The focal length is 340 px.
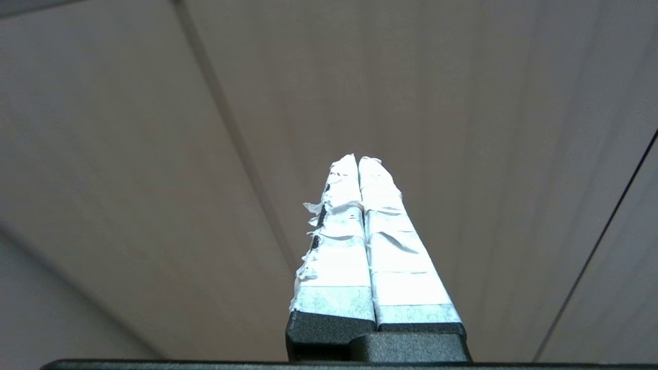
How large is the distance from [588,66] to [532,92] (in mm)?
44

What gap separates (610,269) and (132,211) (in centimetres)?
65.3

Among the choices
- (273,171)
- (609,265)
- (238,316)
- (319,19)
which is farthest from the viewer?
(238,316)

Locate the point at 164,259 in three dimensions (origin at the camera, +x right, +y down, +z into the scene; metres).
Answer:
(-0.241, 0.102, 0.481)

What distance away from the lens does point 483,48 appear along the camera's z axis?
27.0cm

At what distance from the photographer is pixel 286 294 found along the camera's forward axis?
54.6cm

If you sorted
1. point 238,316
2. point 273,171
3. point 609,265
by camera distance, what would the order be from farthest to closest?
1. point 238,316
2. point 609,265
3. point 273,171

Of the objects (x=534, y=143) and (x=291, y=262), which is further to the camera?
(x=291, y=262)

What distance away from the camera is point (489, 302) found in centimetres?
54.3

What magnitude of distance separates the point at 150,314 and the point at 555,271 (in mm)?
676

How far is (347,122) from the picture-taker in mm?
321

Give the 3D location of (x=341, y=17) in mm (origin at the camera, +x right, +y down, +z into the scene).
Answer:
(9, -138, 264)

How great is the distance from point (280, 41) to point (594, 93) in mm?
278

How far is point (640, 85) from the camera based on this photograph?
284 mm

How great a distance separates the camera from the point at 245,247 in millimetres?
456

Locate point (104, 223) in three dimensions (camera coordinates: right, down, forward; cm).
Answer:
(-29.7, 4.5, 43.3)

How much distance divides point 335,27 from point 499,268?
40.1 centimetres

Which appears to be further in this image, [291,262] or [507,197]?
[291,262]

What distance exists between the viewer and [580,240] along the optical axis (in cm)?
42.8

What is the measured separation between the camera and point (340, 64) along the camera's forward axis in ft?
0.933

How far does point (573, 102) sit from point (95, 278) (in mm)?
674

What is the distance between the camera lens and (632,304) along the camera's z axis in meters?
0.524

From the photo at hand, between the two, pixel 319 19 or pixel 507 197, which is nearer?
pixel 319 19
